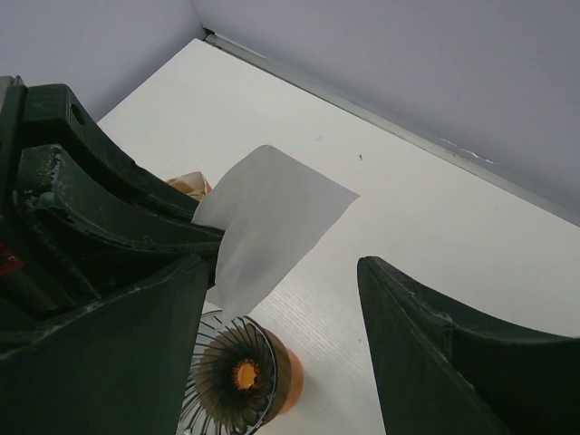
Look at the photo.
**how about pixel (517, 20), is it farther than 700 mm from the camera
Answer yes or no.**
no

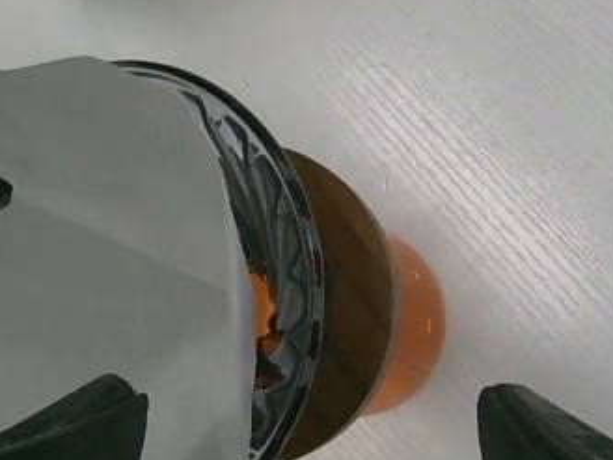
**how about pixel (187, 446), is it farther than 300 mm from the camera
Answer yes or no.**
no

